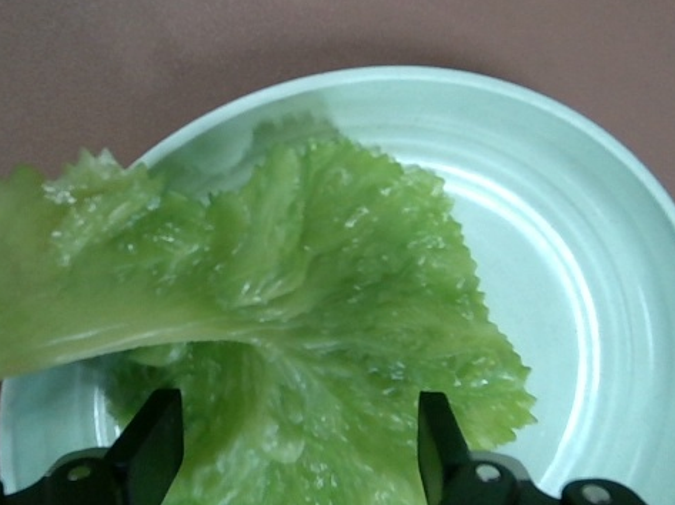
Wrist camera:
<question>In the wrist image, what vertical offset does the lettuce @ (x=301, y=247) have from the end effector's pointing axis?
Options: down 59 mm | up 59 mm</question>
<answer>up 59 mm</answer>
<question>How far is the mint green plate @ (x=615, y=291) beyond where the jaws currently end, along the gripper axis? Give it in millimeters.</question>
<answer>5 mm</answer>
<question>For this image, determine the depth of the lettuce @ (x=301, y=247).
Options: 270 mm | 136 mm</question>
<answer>136 mm</answer>
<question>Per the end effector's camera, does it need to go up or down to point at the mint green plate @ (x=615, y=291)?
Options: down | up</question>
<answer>up</answer>
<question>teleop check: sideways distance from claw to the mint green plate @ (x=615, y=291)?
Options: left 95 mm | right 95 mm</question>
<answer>right 95 mm</answer>
